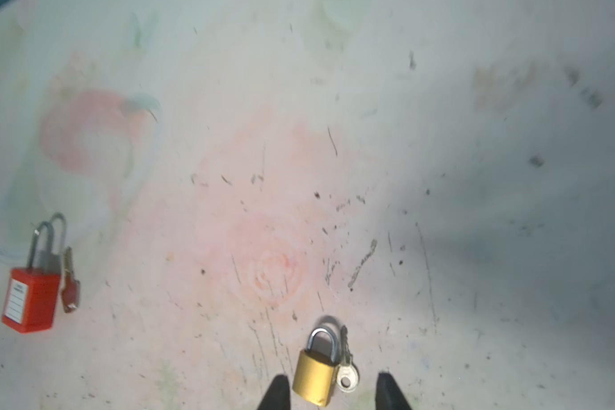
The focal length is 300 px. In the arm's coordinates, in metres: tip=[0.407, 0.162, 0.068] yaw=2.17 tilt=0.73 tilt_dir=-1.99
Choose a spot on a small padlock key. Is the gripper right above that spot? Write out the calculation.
Small padlock key: pixel (345, 370)
Where the gripper would land: (380, 341)
Offset right in the image ~ -0.018 m
Offset up in the image ~ -0.016 m
Image right, in the arm's axes = (cos(yaw), sin(yaw)) = (cos(2.17), sin(2.17)) = (-0.564, 0.826)
Image up, in the arm's axes = (-sin(yaw), cos(yaw)) = (-0.826, -0.564)
Move = offset right * image right + offset up * image up = -0.018 * (-0.564, 0.826) + (-0.016) * (-0.826, -0.564) = (0.023, -0.006) m
New position = tip + move = (0.407, 0.162) + (0.023, -0.006) = (0.430, 0.156) m
Distance to move = sqrt(0.023**2 + (-0.006)**2) = 0.024 m
Lined up (within 0.02 m)? 0.024 >= 0.02, so no
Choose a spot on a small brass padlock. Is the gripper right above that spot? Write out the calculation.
Small brass padlock: pixel (312, 378)
Where the gripper would land: (380, 341)
Offset right in the image ~ -0.033 m
Offset up in the image ~ -0.018 m
Image right, in the arm's axes = (cos(yaw), sin(yaw)) = (cos(2.17), sin(2.17)) = (-0.564, 0.826)
Image up, in the arm's axes = (-sin(yaw), cos(yaw)) = (-0.826, -0.564)
Move = offset right * image right + offset up * image up = -0.033 * (-0.564, 0.826) + (-0.018) * (-0.826, -0.564) = (0.033, -0.017) m
New position = tip + move = (0.407, 0.162) + (0.033, -0.017) = (0.440, 0.145) m
Distance to move = sqrt(0.033**2 + (-0.017)**2) = 0.037 m
Lined up (within 0.02 m)? 0.037 >= 0.02, so no
